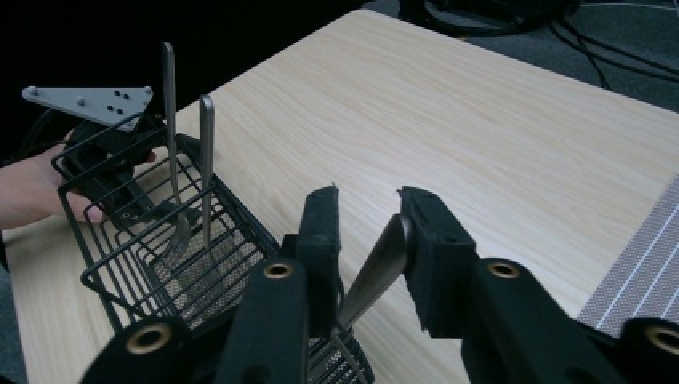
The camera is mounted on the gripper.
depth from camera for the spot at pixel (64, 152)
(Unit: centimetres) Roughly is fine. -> around 29cm
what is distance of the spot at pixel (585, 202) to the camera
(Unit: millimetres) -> around 300mm
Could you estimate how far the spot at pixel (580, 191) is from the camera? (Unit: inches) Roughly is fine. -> around 12in
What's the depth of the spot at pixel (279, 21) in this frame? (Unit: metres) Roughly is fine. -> around 1.12m
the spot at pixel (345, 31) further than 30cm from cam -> yes
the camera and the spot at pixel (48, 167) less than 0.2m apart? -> no
